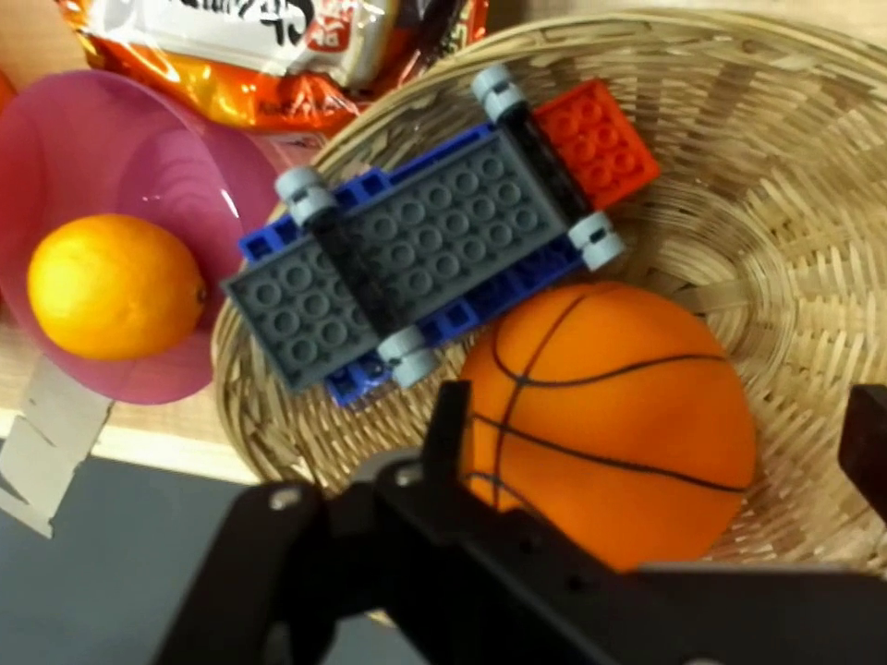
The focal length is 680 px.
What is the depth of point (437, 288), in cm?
16.8
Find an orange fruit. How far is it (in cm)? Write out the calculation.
Location: (114, 285)
Opposite edges: (116, 214), (116, 361)
Size in pixels = 361 - 214 = 147 px
Real size ≈ 5.4 cm
Distance = focal length · real size / size in pixels = 680 · 5.4 / 147 = 25.0 cm
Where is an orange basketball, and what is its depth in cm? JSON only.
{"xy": [617, 405], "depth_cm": 16.1}
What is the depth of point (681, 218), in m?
0.22
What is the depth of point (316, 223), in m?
0.16
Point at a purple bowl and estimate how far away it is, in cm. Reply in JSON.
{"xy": [143, 121], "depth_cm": 25.6}
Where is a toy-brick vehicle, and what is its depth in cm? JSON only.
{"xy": [424, 241], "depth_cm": 16.9}
